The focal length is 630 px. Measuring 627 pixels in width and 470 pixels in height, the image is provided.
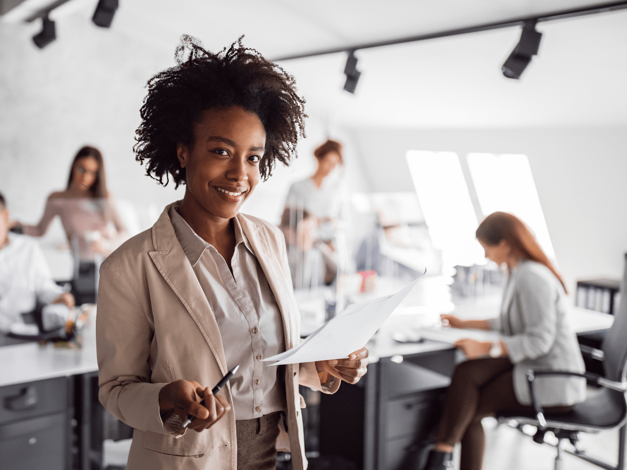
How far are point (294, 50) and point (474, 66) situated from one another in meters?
1.46

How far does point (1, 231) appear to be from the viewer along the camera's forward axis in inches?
101

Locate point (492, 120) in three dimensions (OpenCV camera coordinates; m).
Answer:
(1.34, -0.85, 4.75)

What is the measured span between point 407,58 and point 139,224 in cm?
209

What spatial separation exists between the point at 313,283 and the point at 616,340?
1.44 meters

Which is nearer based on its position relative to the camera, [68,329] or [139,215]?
[68,329]

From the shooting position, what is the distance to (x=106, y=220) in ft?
10.3

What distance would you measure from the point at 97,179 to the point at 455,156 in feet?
9.95

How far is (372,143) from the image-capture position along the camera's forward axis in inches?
251

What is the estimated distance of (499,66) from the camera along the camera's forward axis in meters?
3.87

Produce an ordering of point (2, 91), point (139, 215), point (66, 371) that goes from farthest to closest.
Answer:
point (2, 91) > point (139, 215) > point (66, 371)

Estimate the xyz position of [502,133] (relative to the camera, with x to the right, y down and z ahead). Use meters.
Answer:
(1.44, -0.78, 4.85)

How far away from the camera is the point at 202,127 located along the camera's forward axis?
1.12 m

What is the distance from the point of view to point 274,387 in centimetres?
119

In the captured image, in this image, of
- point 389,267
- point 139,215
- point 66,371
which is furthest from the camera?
point 139,215

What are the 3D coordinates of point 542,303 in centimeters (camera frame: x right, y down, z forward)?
(92, 28, 257)

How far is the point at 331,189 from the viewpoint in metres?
4.01

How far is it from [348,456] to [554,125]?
2784 mm

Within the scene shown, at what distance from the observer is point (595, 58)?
11.0ft

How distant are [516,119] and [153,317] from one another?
4.01 metres

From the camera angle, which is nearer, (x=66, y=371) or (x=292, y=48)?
(x=66, y=371)

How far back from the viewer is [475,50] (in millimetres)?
3779

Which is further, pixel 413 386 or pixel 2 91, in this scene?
pixel 2 91
